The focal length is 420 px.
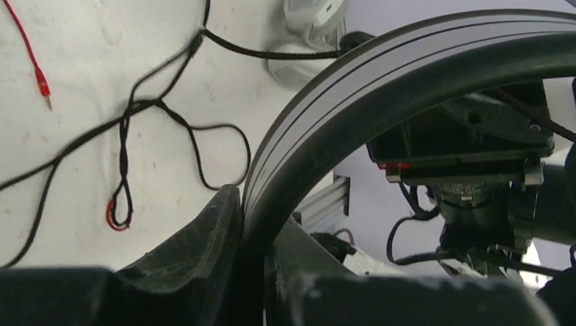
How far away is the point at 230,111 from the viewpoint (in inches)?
23.25

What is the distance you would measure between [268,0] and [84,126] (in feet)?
1.13

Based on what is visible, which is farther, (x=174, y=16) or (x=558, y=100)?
(x=174, y=16)

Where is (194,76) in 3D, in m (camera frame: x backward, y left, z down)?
(-0.522, 0.119, -0.109)

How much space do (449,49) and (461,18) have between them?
1.7 cm

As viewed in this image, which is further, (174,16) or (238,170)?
(238,170)

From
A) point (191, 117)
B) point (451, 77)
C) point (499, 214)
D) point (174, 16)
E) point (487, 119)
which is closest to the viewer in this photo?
point (451, 77)

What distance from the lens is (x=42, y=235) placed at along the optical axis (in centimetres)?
39.1

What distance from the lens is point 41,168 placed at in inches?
14.93

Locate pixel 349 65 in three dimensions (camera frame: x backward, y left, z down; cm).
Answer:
(-10.0, -1.5, -2.3)

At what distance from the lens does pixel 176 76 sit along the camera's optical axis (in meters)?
0.50

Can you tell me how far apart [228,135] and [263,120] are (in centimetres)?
8.4

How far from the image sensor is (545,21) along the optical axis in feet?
0.28

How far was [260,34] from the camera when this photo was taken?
619 mm

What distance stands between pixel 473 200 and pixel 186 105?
0.35 meters

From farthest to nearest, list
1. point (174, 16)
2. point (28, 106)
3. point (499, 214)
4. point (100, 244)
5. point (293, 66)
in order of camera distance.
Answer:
point (293, 66) > point (174, 16) > point (100, 244) > point (28, 106) > point (499, 214)

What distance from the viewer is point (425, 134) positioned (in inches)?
10.24

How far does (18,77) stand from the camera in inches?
13.70

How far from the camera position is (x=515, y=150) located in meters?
0.24

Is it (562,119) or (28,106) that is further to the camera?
(28,106)

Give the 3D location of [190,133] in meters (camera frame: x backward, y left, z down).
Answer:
(-0.531, 0.125, -0.038)

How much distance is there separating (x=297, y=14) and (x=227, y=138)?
20.1 centimetres

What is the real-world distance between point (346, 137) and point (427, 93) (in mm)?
17
